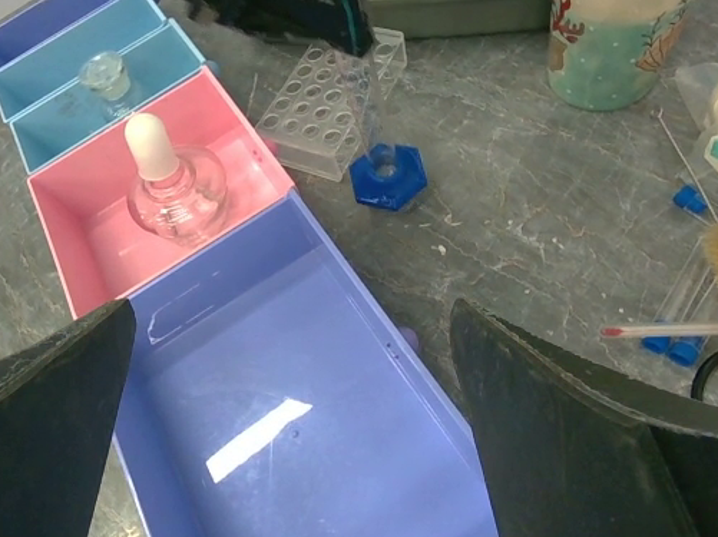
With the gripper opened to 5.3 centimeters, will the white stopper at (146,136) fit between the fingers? yes
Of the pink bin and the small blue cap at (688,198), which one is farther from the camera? The pink bin.
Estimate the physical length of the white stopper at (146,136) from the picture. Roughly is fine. It comes to about 5 centimeters.
